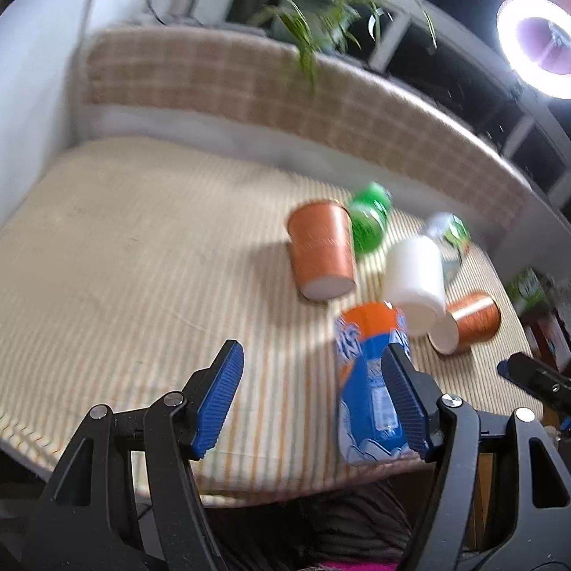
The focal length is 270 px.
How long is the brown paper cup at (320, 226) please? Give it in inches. 3.8 inches
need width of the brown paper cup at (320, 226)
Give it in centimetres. 6.1 centimetres
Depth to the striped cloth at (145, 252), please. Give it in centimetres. 22.4 centimetres
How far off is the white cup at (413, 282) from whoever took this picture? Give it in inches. 9.7 inches
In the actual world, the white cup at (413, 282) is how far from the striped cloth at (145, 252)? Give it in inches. 10.3 inches
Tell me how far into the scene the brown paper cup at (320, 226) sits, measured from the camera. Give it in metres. 0.250 metres
